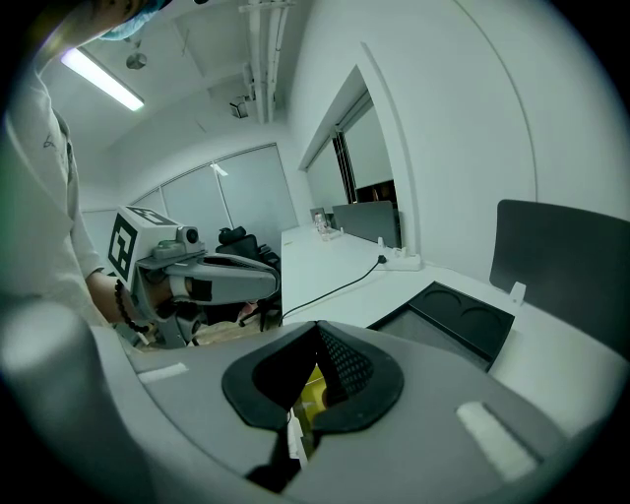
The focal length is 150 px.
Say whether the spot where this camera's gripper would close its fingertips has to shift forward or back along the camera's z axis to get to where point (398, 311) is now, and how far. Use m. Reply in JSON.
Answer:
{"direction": "forward", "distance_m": 0.169}

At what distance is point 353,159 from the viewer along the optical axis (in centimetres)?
120.1

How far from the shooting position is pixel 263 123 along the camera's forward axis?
214.2 centimetres

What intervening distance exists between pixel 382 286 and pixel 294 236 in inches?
55.52

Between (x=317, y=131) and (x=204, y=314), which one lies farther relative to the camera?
(x=317, y=131)

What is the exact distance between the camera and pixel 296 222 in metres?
2.72

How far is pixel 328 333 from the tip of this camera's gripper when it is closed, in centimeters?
2.0

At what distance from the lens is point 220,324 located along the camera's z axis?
161.4 cm

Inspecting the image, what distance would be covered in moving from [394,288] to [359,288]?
0.12m

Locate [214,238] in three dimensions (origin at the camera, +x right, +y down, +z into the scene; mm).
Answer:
(-1844, -176, 2346)

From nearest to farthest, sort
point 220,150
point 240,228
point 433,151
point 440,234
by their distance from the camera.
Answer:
point 433,151 → point 440,234 → point 240,228 → point 220,150

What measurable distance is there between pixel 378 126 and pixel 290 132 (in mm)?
2172

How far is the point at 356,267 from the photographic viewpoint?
2.170 ft

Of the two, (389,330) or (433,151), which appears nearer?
(389,330)

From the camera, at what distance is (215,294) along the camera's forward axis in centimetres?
11.2

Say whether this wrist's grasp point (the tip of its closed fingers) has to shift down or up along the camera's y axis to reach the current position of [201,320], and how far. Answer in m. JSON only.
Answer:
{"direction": "down", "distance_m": 0.038}

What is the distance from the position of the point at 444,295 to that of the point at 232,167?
118.80 inches

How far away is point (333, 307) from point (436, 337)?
0.30 m

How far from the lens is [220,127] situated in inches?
76.62

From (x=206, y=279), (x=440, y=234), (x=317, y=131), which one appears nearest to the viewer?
(x=206, y=279)

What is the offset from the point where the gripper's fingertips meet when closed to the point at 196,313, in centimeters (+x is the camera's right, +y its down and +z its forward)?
(-13.6, 2.4, 3.2)

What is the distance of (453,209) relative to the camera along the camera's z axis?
42.2cm

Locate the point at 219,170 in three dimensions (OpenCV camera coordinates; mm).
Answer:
(-1710, -1356, 2139)

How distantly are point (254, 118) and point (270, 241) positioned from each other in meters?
2.34

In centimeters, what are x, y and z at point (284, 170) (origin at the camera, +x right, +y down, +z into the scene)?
(-57.8, -139.6, 245.7)

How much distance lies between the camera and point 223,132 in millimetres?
1992

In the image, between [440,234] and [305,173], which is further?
[305,173]
